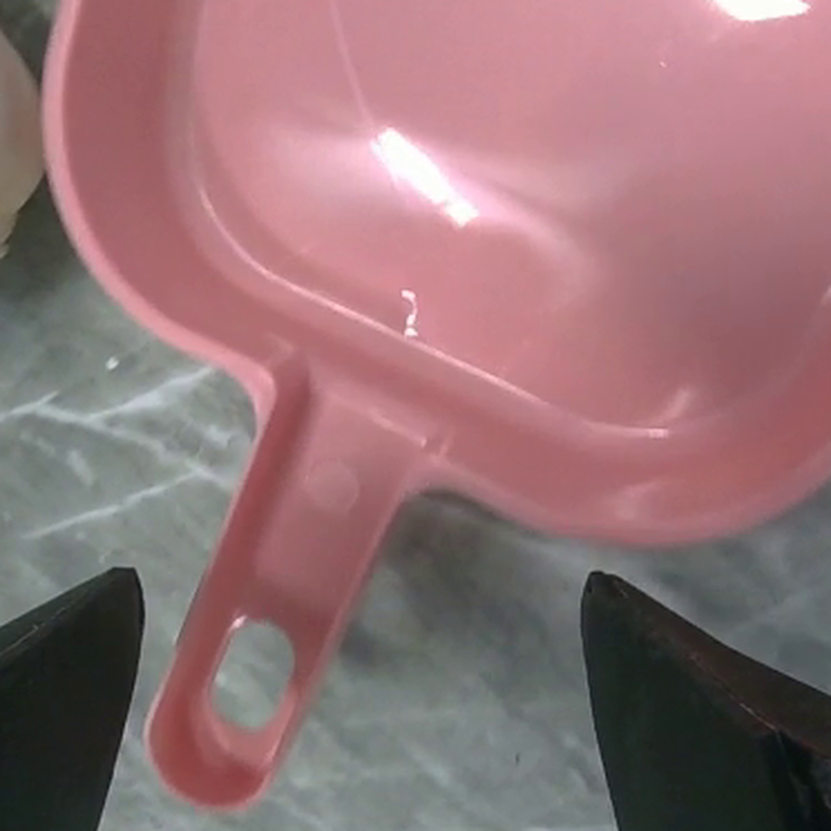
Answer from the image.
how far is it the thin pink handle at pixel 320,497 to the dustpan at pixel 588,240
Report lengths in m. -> The real-world distance between the thin pink handle at pixel 320,497 and the dustpan at pixel 588,240 is approximately 0.063 m.
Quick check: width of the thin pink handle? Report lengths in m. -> Width-wise, the thin pink handle comes in at 0.026 m.
